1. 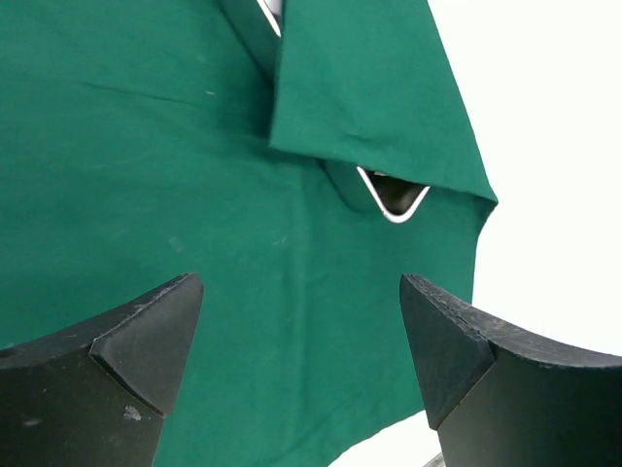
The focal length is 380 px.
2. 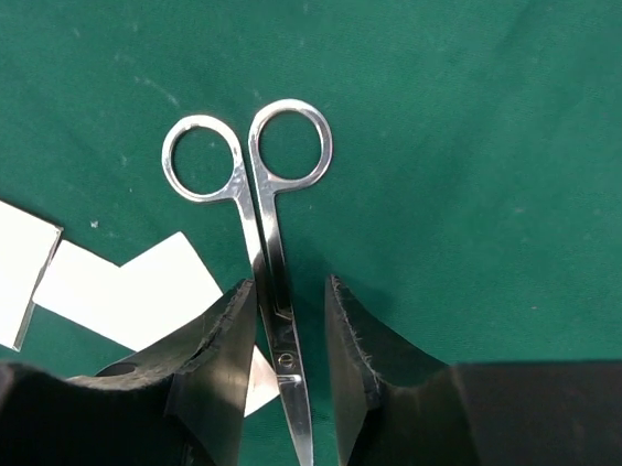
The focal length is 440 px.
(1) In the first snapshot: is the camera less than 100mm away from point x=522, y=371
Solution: Yes
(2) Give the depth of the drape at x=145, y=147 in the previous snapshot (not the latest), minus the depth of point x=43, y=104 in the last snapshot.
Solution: 92mm
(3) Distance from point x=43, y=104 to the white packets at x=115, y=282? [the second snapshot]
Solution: 60mm
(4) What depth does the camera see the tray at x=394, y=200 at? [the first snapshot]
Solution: 328mm
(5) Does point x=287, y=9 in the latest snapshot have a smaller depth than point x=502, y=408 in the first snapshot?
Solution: No
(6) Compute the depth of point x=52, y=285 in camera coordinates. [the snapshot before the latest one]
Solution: 198mm
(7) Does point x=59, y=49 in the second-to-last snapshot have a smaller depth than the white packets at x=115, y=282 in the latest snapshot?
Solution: No
